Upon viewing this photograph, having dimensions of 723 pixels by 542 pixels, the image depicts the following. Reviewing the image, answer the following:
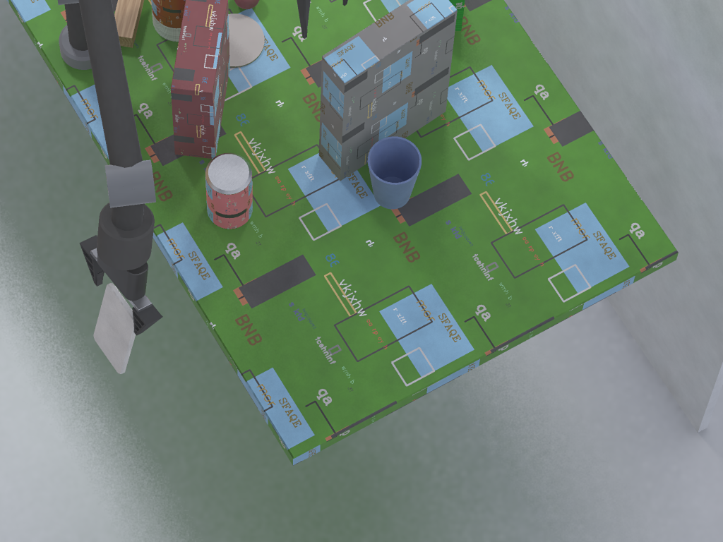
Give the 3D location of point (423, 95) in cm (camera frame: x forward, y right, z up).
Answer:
(427.1, 9.0, 25.3)

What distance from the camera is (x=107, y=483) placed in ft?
16.646

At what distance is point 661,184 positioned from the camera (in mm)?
4721

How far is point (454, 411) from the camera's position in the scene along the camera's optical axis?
5147 mm

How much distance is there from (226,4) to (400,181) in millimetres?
369

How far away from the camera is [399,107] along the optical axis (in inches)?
167.24

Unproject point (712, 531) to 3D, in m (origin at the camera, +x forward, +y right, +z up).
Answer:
(5.067, 0.600, -0.447)

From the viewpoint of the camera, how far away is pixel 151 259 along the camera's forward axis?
5253 millimetres

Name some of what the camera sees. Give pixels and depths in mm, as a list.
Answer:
- phone [115,328]: 4006 mm
- can [229,190]: 4176 mm

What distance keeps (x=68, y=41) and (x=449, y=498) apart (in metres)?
1.174

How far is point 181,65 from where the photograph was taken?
416.3 centimetres

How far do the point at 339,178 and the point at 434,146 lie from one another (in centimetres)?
15.1

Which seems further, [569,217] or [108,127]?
[569,217]

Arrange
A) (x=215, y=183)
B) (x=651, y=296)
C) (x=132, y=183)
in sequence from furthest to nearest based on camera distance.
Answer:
1. (x=651, y=296)
2. (x=215, y=183)
3. (x=132, y=183)

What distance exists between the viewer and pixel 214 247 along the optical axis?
14.020ft

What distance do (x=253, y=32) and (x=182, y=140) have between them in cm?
23.3

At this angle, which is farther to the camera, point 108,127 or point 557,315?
point 557,315

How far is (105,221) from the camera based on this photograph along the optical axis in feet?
12.539
